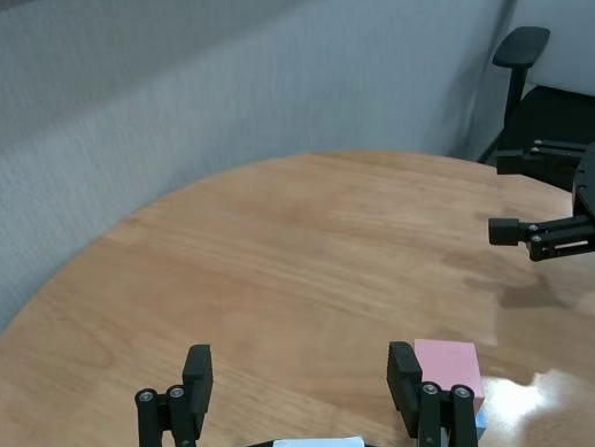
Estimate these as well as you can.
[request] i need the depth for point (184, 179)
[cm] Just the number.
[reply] 50.5
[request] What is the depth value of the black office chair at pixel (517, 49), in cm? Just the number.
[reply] 106.5
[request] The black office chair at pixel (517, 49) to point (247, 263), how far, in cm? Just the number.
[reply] 96.5
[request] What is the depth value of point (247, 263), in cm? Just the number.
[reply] 40.0
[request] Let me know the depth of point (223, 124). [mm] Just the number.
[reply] 523
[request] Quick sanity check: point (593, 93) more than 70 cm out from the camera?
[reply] yes
